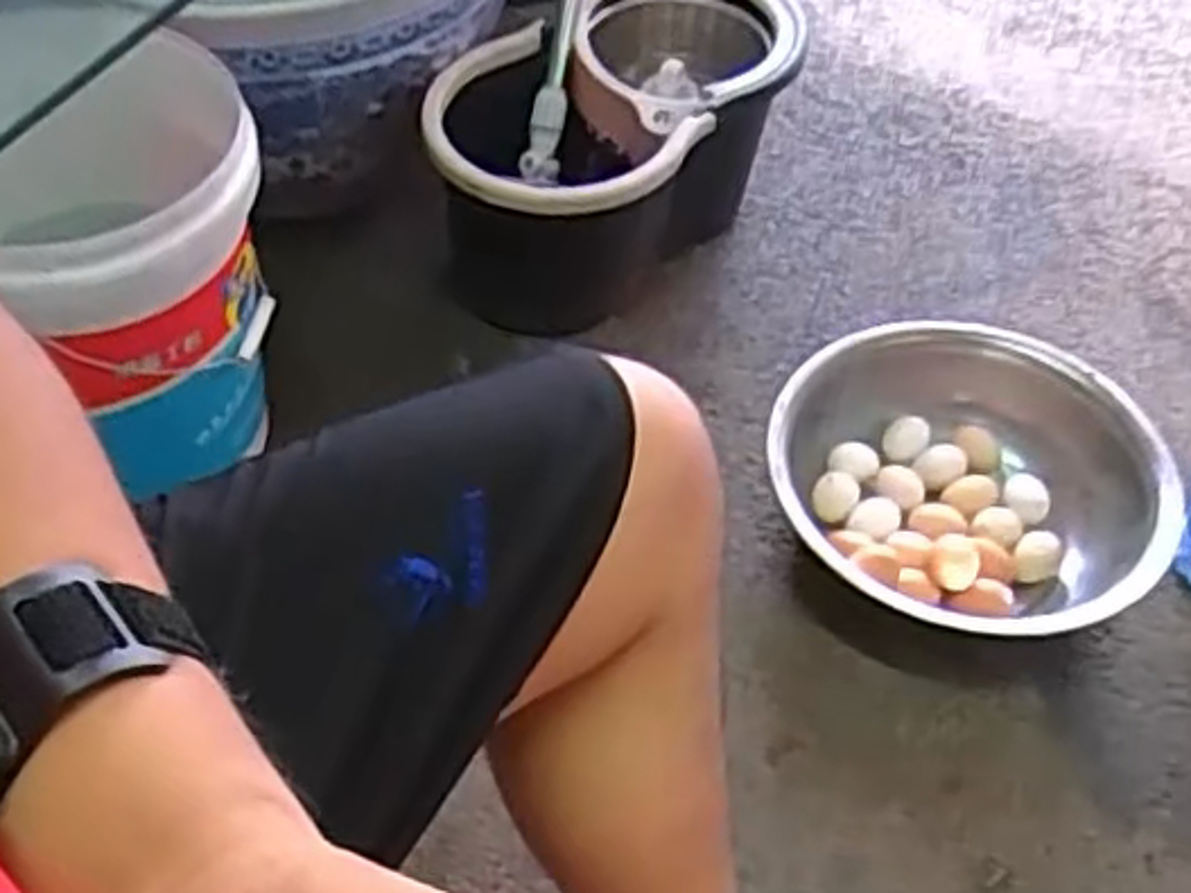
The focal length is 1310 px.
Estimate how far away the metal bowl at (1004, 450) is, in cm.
111.7
